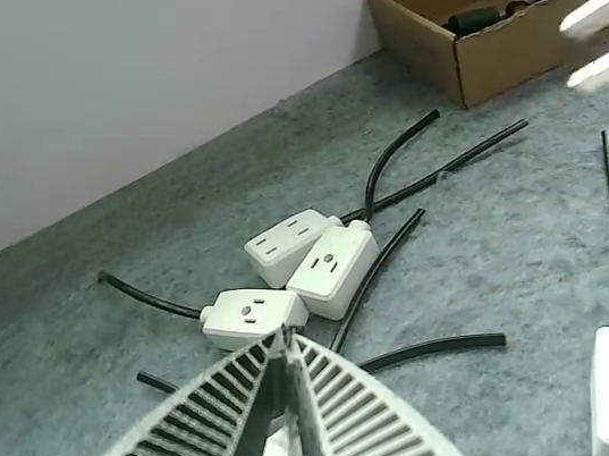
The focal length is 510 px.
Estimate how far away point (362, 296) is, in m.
0.256
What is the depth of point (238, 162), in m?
0.409
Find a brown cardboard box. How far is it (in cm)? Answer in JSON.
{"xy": [478, 66], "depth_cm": 32.9}
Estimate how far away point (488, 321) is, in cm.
22.7
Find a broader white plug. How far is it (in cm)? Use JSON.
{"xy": [240, 318], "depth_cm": 25.5}
